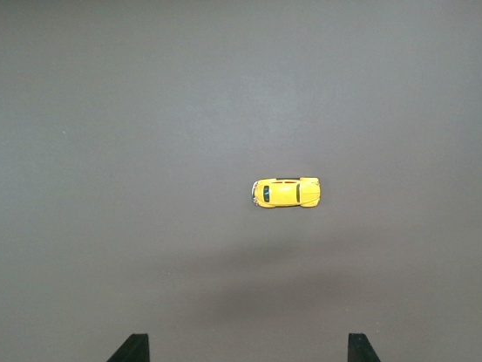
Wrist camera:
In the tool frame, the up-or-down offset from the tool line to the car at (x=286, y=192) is 62 millimeters up.
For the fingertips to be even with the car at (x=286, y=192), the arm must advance 369 millimeters.
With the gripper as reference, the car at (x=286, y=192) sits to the right.
